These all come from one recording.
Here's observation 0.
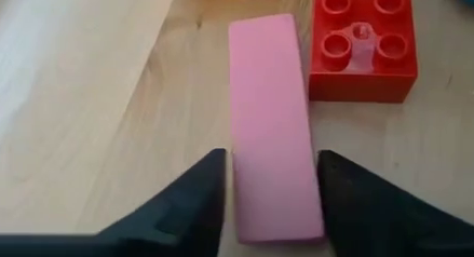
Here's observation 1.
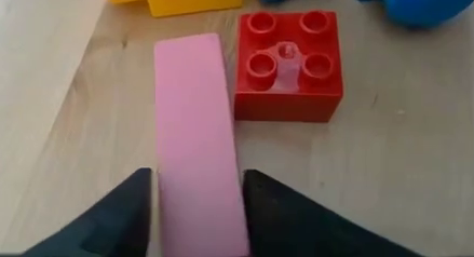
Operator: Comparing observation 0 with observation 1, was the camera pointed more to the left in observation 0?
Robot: Yes
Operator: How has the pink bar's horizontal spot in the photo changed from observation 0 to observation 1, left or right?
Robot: Left
